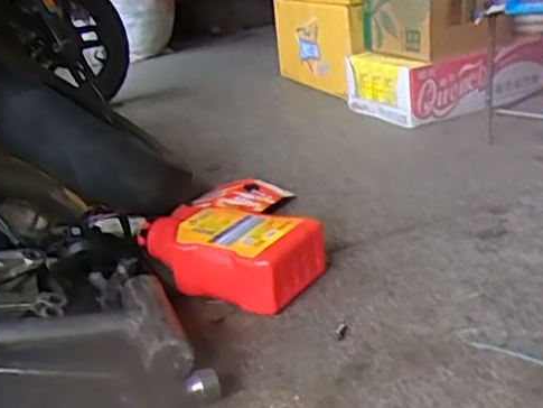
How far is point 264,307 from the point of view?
0.75 metres

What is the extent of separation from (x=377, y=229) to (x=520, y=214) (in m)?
0.18

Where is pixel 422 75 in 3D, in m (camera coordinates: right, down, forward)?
(0.287, -0.243, 1.337)

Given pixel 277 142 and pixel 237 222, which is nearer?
pixel 237 222

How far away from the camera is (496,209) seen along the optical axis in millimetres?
947

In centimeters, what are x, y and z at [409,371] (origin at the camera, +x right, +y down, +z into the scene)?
(12.3, 14.9, 62.9)

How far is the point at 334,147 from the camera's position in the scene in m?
1.31

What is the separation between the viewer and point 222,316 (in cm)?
75.8

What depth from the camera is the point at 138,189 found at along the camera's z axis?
92.2 centimetres

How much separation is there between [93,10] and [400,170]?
124.2 cm

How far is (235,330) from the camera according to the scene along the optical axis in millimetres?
725

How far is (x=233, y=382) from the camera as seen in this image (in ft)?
2.08

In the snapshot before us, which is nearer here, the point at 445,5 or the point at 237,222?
the point at 237,222

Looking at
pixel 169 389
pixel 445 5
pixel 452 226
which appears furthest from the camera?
pixel 445 5

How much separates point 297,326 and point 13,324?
0.28m

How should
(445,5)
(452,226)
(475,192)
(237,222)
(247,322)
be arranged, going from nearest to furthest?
(247,322) → (237,222) → (452,226) → (475,192) → (445,5)

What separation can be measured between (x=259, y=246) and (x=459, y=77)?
2.625 feet

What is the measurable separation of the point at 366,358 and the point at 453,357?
7.9 cm

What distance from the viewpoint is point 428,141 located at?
51.28 inches

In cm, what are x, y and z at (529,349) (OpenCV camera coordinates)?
(23.3, 13.1, 63.8)

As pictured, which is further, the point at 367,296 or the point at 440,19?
the point at 440,19

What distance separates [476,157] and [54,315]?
0.75 m

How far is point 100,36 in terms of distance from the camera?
1987mm
